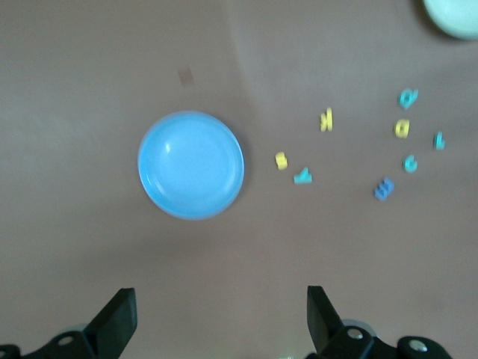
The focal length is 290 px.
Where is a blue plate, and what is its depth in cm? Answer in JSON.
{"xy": [190, 157], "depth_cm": 55.7}
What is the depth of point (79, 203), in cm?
57.7
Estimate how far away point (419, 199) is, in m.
0.58
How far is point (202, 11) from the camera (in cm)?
51.0
